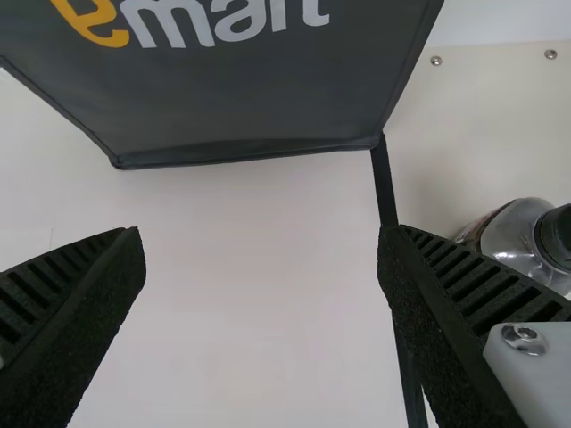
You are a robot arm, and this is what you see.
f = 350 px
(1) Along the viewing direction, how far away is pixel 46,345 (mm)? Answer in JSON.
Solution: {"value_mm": 67}
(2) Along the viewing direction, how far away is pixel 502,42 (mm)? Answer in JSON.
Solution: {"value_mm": 427}
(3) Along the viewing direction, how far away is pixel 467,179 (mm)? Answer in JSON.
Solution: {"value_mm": 378}
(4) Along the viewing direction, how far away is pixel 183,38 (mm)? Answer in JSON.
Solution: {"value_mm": 205}
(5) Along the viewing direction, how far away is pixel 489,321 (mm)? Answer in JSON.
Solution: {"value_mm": 72}
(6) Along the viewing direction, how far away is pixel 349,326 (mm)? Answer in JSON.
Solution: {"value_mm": 336}
